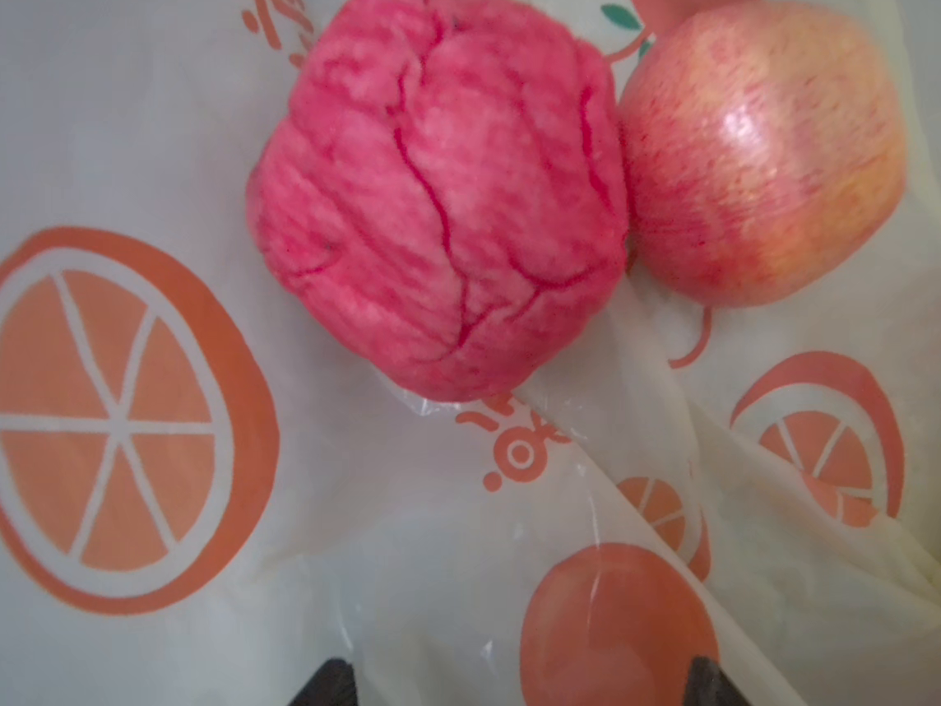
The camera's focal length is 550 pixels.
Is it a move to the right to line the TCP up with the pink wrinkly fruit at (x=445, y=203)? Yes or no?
no
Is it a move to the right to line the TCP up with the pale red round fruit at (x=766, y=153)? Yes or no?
yes
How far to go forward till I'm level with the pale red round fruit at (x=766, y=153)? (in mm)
Looks like 58 mm.
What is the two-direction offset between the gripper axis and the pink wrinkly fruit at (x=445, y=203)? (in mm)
Move the gripper 12 mm to the left and 68 mm up.
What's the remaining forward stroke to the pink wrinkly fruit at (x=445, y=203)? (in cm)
3.2 cm along the approach axis.
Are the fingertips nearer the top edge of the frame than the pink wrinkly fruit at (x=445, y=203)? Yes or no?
No.
